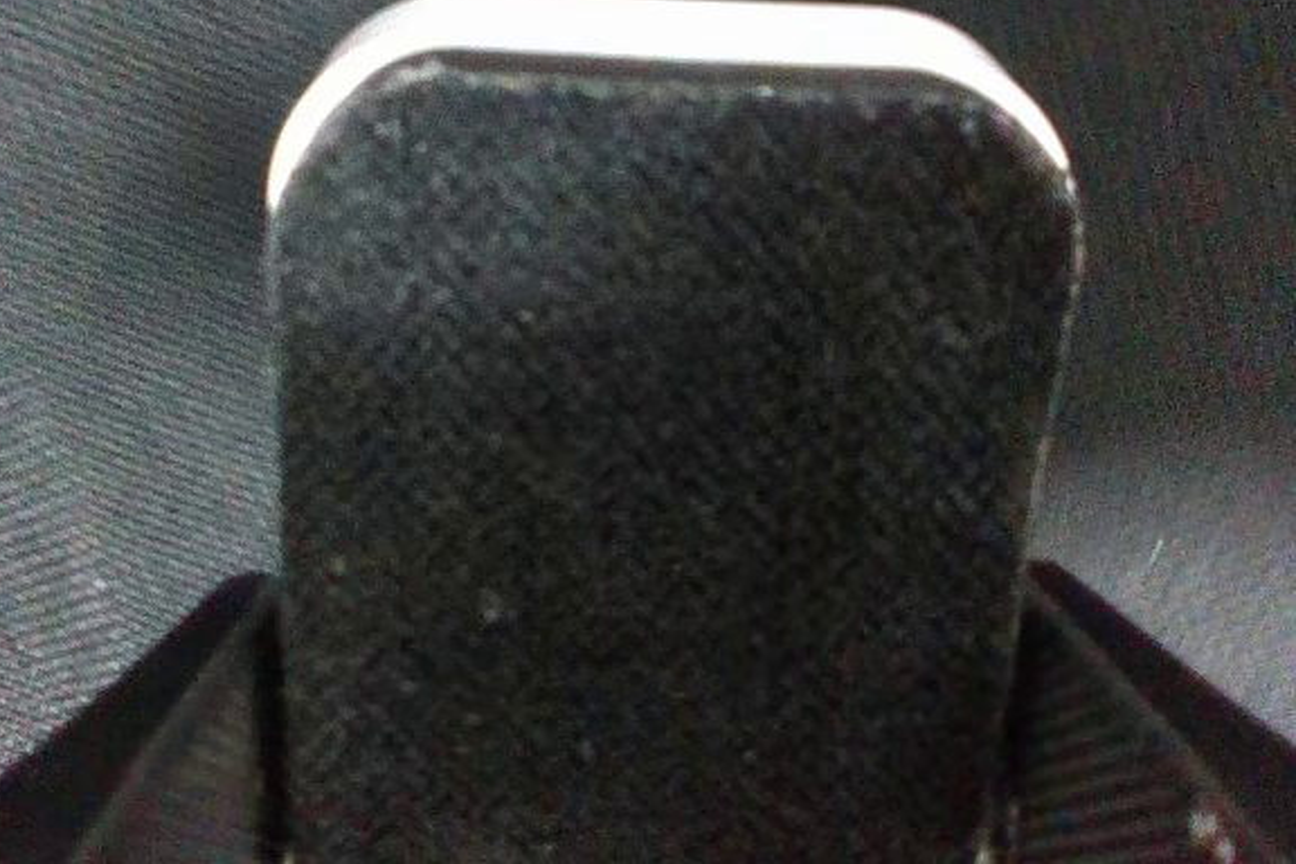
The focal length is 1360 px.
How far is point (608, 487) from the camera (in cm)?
9.6
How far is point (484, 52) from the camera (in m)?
0.091
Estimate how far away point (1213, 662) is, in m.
0.161
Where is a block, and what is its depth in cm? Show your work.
Pixel: (664, 370)
Edge pixels: (277, 426), (1045, 426)
Size in pixels = 1045 − 277 = 768 px
Real size ≈ 5.3 cm
Depth = focal length × real size ÷ size in pixels = 1360 × 5.3 ÷ 768 = 9.4 cm
